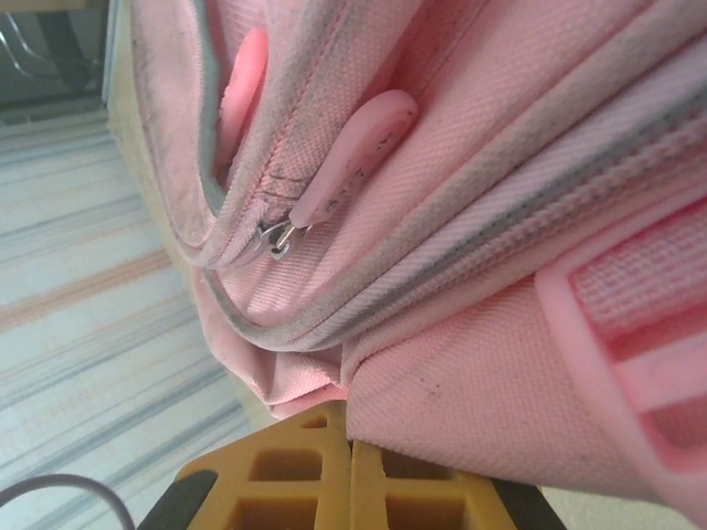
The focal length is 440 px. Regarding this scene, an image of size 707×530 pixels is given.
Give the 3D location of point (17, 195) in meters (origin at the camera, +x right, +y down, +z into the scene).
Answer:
(-0.504, -0.100, 0.651)

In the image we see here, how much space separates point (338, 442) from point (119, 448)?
2.457ft

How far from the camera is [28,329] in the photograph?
635mm

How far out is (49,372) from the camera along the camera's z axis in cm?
64.1

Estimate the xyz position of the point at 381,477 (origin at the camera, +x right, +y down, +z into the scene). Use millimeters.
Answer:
(4, 31, 62)

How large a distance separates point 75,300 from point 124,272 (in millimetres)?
81

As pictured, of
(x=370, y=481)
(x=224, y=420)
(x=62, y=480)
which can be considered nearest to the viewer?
(x=370, y=481)

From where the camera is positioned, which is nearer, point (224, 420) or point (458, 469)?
point (458, 469)

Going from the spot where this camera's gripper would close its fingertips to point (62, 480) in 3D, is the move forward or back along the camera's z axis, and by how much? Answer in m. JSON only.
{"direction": "forward", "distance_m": 0.537}

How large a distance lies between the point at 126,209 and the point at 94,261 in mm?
100

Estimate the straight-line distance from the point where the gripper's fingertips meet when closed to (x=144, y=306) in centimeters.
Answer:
71.6

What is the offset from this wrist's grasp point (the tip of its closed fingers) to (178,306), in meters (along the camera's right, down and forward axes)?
(-0.298, 0.042, 0.654)

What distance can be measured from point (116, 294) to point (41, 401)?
0.599ft

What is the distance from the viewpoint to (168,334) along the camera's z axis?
73.4 cm

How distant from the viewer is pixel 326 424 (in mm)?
80

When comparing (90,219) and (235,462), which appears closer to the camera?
(235,462)

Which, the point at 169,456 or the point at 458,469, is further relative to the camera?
the point at 169,456

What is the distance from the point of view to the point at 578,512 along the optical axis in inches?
9.41

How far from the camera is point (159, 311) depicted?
28.80 inches

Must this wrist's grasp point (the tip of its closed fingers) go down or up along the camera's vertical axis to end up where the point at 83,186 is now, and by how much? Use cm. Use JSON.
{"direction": "up", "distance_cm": 15.8}

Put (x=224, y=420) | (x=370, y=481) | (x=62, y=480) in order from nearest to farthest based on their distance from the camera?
(x=370, y=481) → (x=62, y=480) → (x=224, y=420)

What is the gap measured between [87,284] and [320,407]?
0.726 metres

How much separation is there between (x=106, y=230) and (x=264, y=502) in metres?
0.761

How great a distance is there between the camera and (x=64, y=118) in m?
0.696

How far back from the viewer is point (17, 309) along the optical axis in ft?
2.072

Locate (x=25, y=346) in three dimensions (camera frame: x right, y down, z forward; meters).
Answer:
(-0.476, 0.123, 0.631)

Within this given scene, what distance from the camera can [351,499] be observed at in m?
0.057
